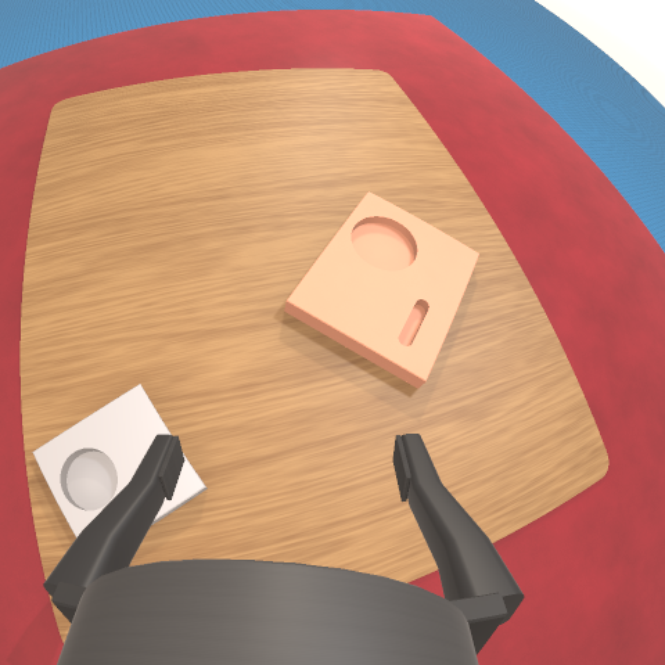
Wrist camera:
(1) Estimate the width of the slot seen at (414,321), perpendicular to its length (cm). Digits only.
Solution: 0.8
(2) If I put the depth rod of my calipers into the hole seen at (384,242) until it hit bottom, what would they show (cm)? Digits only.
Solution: 0.6
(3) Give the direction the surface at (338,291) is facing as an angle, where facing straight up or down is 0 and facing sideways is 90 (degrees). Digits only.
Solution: 0
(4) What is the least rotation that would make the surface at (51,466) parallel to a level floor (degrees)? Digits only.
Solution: 0
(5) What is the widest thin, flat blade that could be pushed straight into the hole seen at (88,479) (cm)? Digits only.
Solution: 3.0
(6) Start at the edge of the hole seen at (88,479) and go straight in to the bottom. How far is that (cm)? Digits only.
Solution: 0.8
